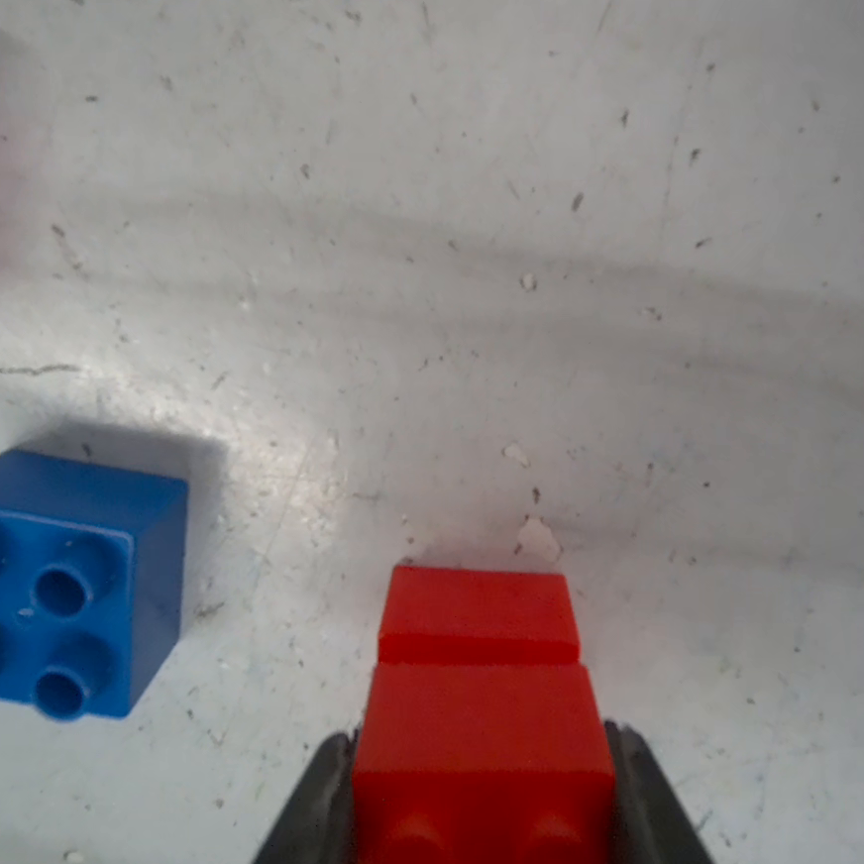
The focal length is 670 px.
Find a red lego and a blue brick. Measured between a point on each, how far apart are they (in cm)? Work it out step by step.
Red lego: at (478, 611), depth ≈ 10.5 cm
Blue brick: at (53, 580), depth ≈ 9.7 cm
Difference across the image ≈ 6.2 cm
Depth difference = 10.5 - 9.7 = 0.8 cm
Total distance = √(difference across the image² + depth difference²) = √(6.2² + 0.8²) = 6.3 cm
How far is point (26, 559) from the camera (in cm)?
9.8
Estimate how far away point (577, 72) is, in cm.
10.1
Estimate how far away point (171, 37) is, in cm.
9.9
